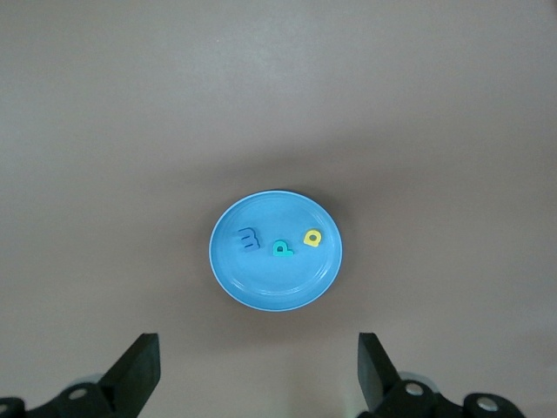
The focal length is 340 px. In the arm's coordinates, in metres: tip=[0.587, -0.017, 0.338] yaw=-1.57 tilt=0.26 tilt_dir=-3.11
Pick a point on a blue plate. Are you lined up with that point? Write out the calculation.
Blue plate: pixel (275, 247)
Going straight down, the gripper lands at: (271, 173)
Error right in the picture ≈ 0.003 m
Error up in the picture ≈ -0.111 m
Picture right, in the arm's axes = (cos(yaw), sin(yaw)) = (cos(-1.57), sin(-1.57)) = (0.001, -1.000)
Picture up, in the arm's axes = (-sin(yaw), cos(yaw)) = (1.000, 0.001)
Move = error right × picture right + error up × picture up = 0.003 × (0.001, -1.000) + (-0.111) × (1.000, 0.001) = (-0.111, -0.003) m
Target = tip + move = (0.587, -0.017) + (-0.111, -0.003) = (0.476, -0.020) m
Length of the move = √((-0.111)² + (-0.003)²) = 0.111 m
Lined up (within 0.02 m)? 0.111 ≥ 0.02, so no
